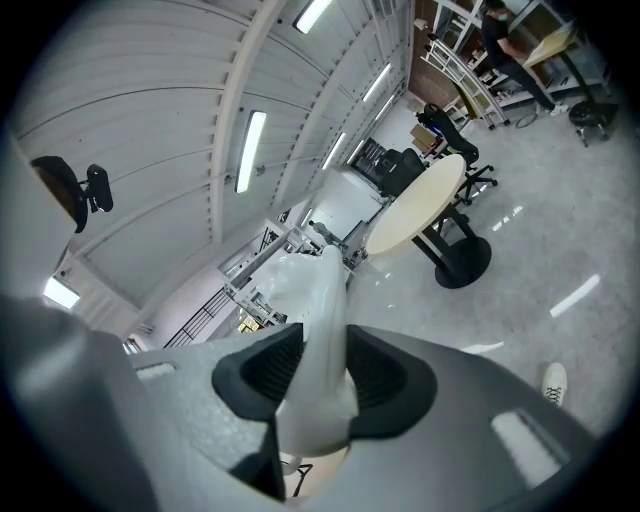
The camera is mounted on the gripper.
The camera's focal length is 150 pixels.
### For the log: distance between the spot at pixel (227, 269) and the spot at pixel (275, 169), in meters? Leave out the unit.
7.00

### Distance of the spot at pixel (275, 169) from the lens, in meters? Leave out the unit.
2.82

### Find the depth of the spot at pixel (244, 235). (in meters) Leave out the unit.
3.09

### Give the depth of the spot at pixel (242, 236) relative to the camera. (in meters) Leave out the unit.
3.03

